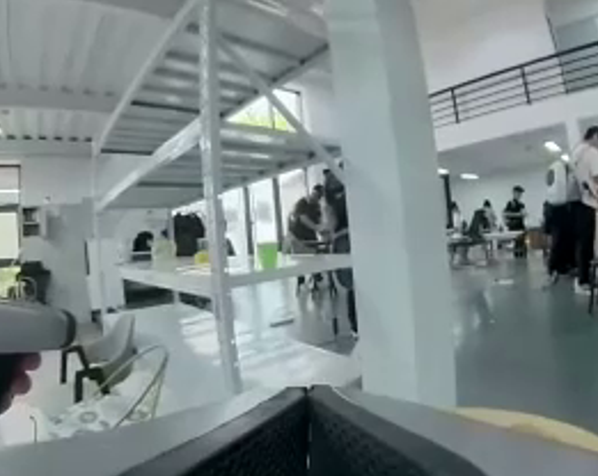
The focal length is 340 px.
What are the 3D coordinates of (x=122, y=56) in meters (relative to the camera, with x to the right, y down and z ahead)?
(-1.641, -1.645, 2.754)

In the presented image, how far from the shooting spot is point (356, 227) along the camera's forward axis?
3.587 ft

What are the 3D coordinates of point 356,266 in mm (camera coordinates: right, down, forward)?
(185, 94, 1108)

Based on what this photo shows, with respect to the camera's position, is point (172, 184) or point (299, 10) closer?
point (299, 10)

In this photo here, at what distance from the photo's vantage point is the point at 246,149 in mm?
1240

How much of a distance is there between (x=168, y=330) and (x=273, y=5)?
176.3cm

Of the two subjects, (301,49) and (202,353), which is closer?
(301,49)

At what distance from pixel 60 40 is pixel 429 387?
3.47m

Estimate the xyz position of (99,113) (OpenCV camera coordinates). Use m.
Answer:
(-2.258, -1.372, 3.468)

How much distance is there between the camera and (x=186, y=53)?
1.25 metres

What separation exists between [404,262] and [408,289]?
8.0 cm

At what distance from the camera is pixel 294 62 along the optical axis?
1.42 metres

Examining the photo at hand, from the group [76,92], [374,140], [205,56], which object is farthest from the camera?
[76,92]

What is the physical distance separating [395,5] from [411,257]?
87.1cm

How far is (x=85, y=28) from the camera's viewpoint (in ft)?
7.44

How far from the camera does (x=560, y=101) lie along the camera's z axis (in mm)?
4995

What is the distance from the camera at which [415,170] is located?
1.01m

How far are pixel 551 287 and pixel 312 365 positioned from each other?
10.674ft

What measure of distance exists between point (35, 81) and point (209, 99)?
3.40m

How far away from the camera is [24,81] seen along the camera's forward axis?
2793mm

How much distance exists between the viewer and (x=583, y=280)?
112.37 inches

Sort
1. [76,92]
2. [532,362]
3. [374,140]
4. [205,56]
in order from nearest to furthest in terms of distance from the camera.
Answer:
[205,56], [374,140], [532,362], [76,92]
